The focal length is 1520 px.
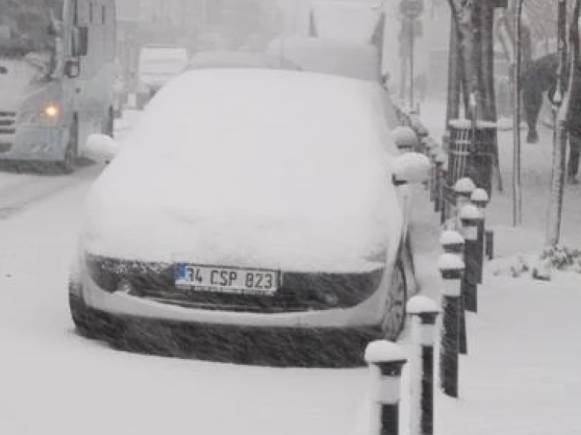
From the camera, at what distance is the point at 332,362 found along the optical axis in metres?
8.73

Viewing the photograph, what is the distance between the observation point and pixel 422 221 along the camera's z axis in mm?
16726

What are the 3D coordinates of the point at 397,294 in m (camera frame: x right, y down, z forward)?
(0.63, 0.45, 9.00)

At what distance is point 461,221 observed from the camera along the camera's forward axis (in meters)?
10.3

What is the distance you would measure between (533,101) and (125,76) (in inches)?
1849

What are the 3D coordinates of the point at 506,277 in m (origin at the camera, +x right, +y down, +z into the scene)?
(1.74, 0.48, 12.36)

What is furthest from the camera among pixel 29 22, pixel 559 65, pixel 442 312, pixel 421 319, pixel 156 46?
pixel 156 46

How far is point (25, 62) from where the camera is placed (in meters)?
20.9

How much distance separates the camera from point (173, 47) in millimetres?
48896

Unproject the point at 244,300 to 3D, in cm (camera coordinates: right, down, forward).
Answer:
(-25, 45, 833)

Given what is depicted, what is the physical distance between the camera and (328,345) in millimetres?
8629

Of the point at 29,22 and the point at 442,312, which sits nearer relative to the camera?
the point at 442,312

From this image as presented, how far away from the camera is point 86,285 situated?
28.4 feet

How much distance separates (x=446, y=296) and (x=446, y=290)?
0.05 meters

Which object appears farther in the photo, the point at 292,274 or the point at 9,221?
the point at 9,221

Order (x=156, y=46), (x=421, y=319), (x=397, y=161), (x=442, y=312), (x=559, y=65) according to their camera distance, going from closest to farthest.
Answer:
(x=421, y=319)
(x=442, y=312)
(x=397, y=161)
(x=559, y=65)
(x=156, y=46)

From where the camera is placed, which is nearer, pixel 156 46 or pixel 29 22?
pixel 29 22

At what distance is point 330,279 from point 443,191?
23.5ft

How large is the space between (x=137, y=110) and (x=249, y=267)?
3706cm

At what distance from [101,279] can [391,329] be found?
169 centimetres

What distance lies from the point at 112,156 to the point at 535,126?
77.4 ft

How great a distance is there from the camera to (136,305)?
8.42 metres

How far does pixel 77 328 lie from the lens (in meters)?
9.07
